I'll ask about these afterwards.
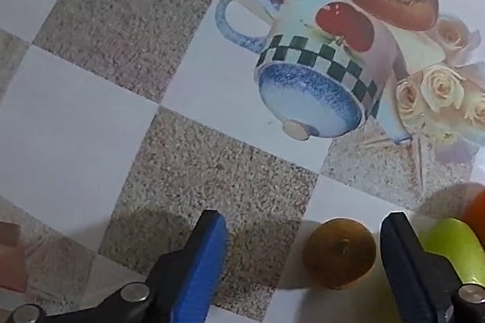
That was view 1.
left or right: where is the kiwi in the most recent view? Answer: right
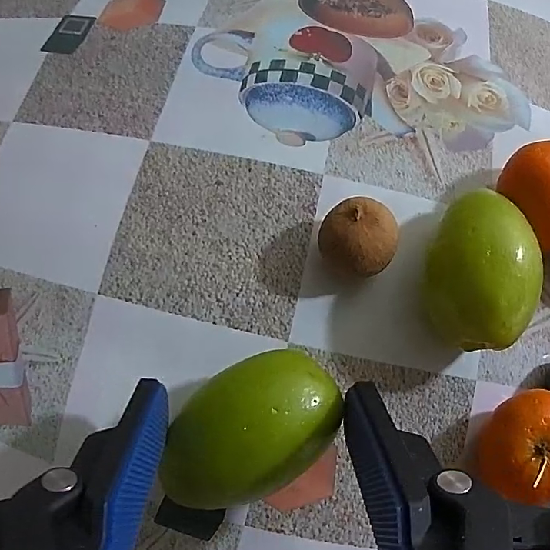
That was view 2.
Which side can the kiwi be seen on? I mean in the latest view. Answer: right
